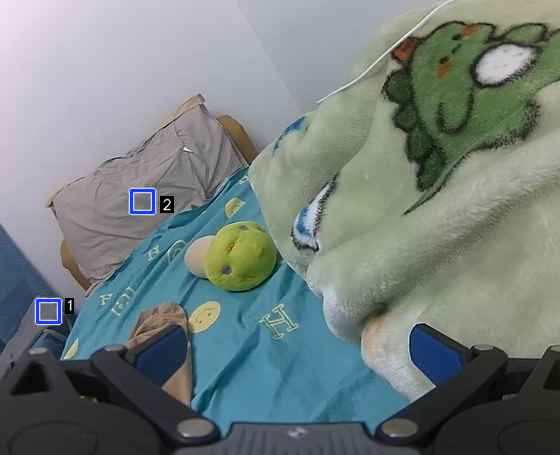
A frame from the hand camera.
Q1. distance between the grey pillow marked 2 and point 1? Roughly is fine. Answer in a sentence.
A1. It comes to 59 centimeters.

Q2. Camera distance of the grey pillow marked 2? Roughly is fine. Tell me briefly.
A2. About 108 centimeters.

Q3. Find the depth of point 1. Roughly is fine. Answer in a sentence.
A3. Its depth is about 109 centimeters.

